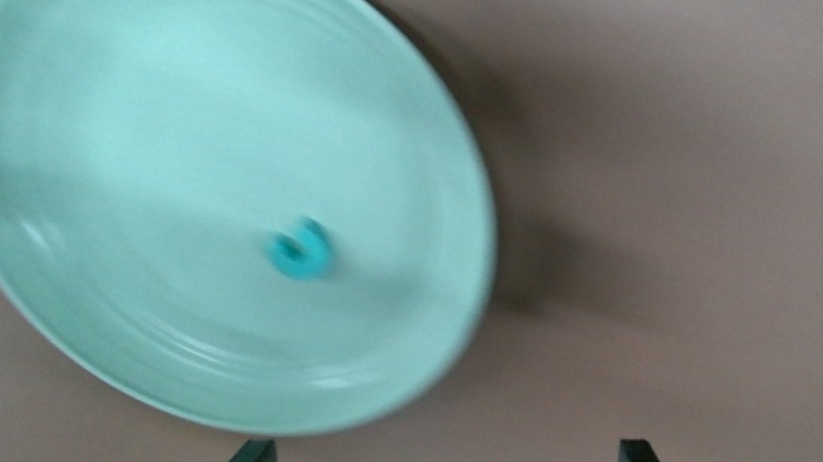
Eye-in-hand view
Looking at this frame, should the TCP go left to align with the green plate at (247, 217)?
yes

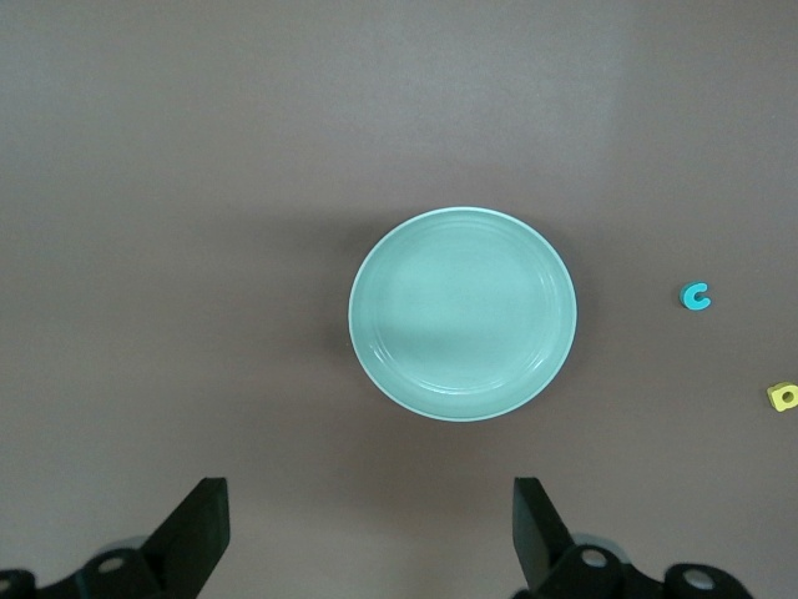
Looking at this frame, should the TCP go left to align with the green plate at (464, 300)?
no

